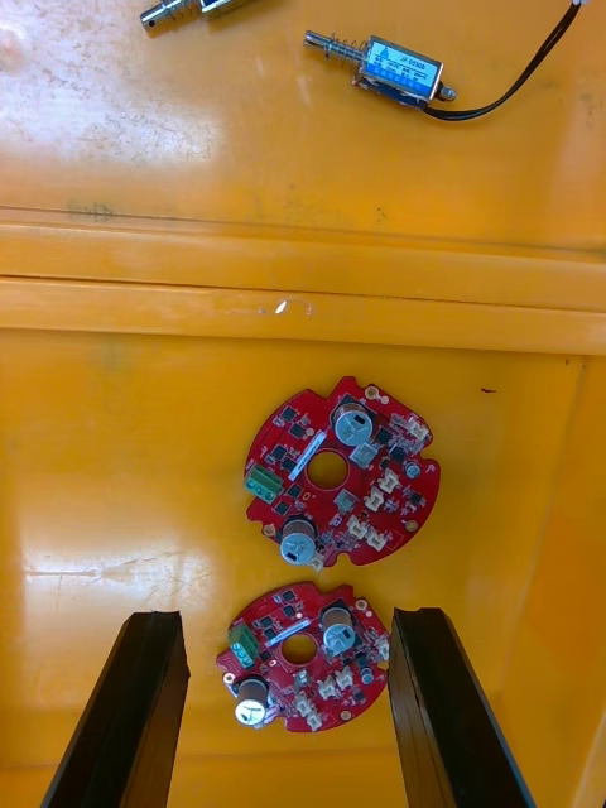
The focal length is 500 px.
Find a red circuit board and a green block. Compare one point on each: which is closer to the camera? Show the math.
Red circuit board: at (303, 607), depth ≈ 26.3 cm
Green block: at (264, 484), depth ≈ 22.6 cm
Compare the depths: 22.6 < 26.3
Answer: green block
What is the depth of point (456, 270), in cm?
15.6
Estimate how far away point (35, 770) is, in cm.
28.8
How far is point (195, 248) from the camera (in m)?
0.147
